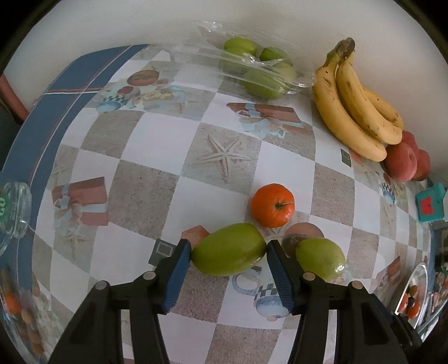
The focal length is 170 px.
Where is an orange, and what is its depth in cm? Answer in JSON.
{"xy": [273, 207], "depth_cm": 13.1}
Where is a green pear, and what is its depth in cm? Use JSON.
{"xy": [234, 248], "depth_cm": 10.6}
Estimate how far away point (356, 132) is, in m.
0.170
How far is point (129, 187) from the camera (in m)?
0.145
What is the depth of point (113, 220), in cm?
13.7
